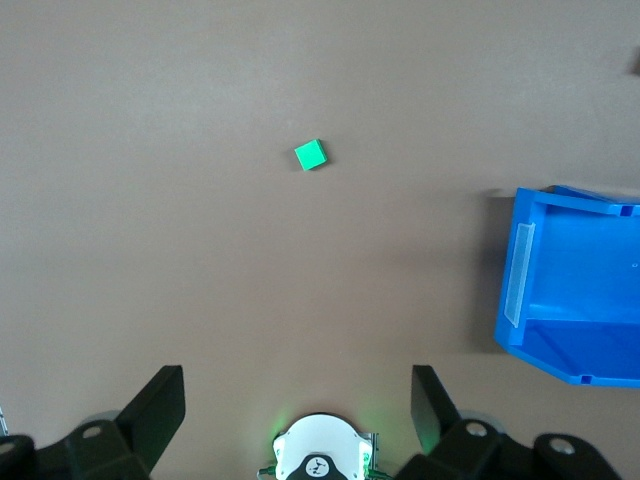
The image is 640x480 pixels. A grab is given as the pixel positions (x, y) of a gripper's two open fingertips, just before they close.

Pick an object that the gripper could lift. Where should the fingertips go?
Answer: [[295, 163], [329, 145]]

